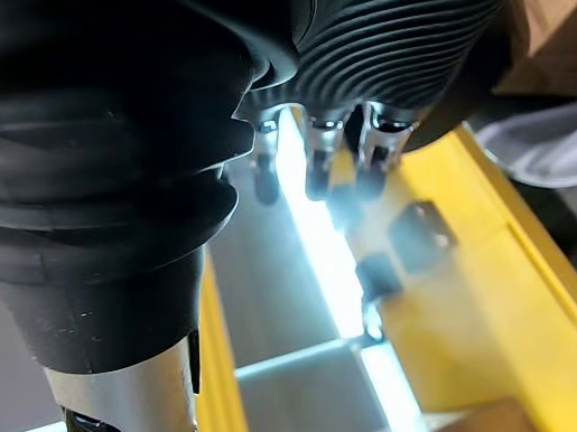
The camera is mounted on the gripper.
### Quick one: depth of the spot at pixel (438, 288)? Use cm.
67.0 cm

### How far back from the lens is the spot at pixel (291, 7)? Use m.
0.065 m

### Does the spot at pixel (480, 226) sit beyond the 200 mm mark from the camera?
yes

